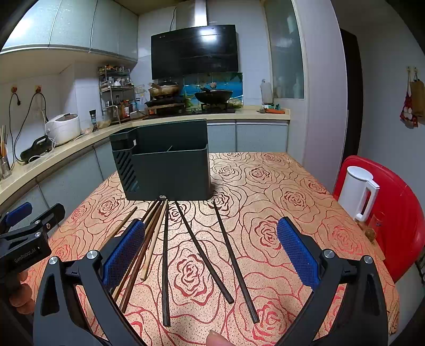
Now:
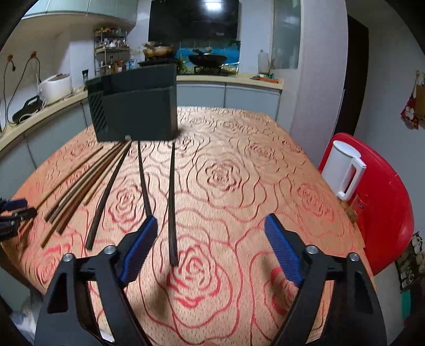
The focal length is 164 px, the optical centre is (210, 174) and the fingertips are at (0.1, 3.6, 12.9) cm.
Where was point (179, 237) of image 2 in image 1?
[254, 298]
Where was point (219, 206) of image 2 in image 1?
[277, 265]
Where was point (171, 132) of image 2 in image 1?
[209, 191]
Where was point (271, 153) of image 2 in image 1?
[303, 200]
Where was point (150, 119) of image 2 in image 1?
[187, 180]
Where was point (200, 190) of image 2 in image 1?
[257, 252]
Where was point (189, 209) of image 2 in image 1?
[254, 272]
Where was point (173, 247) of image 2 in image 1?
[252, 308]
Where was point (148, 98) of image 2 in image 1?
[185, 159]
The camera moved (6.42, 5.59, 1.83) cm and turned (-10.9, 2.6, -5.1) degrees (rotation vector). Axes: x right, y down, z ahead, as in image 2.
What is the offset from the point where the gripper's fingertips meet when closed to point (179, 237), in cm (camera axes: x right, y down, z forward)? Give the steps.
In image 1: (254, 298)
Lens distortion: too large to triangulate
Estimated depth: about 15.9 cm
Right of the camera: about -3.2 cm
Down from the camera: about 6.4 cm
From the fingertips = (right, down, depth) - fingertips = (-3.2, 6.4, 15.9) - (0.1, 3.6, 12.9) = (-3.3, 2.8, 3.0) cm
Would closing now pinch that exact spot? no
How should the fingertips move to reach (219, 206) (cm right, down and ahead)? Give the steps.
In image 1: (277, 265)
Lens distortion: too large to triangulate
Estimated depth: about 19.7 cm
Right of the camera = (x - centre x) * depth / focal length = (219 - 210) * 19.7 / 164 = 1.1 cm
Down from the camera = (y - centre y) * depth / focal length = (206 - 174) * 19.7 / 164 = 3.8 cm
From the fingertips = (right, down, depth) - fingertips = (1.1, 3.8, 19.7) - (0.1, 3.6, 12.9) = (1.0, 0.2, 6.8) cm
Would closing now pinch that exact spot? no
